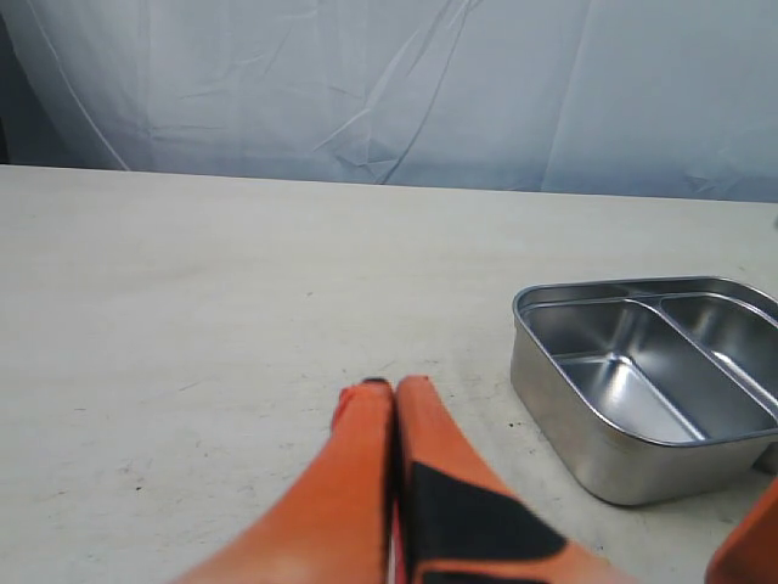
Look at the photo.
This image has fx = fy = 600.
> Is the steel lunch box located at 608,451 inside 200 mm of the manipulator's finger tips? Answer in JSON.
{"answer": false}
